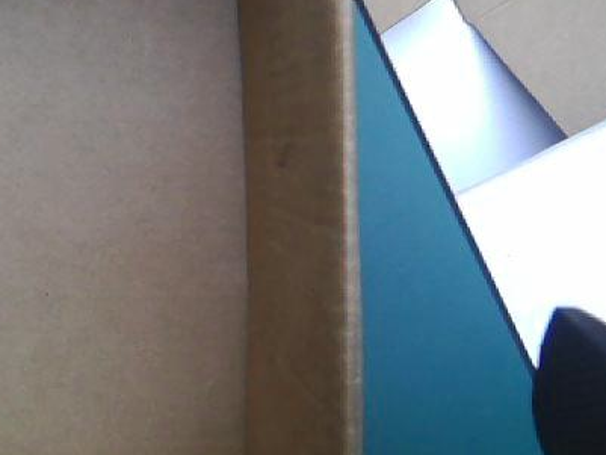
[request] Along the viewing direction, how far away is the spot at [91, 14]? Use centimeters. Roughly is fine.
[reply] 23 cm.
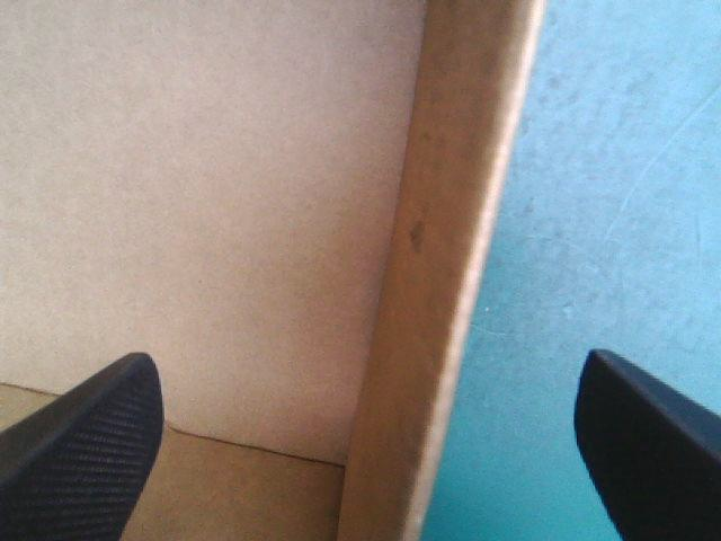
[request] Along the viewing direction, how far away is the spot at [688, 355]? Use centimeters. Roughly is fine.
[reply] 19 cm.
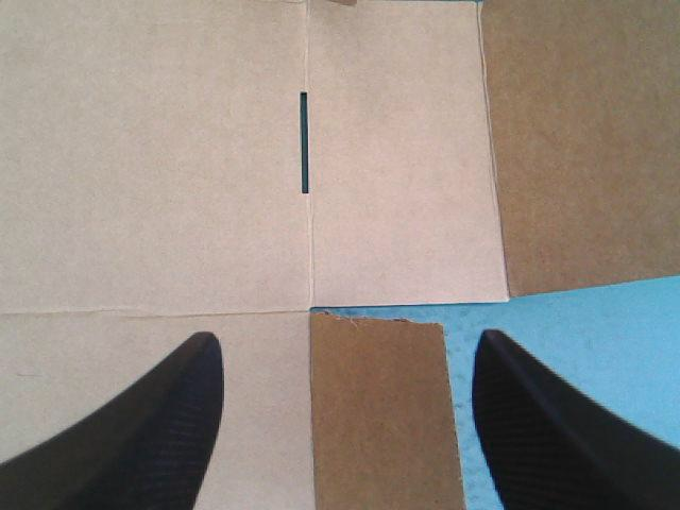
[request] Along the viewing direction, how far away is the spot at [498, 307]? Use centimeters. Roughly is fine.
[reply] 29 cm.
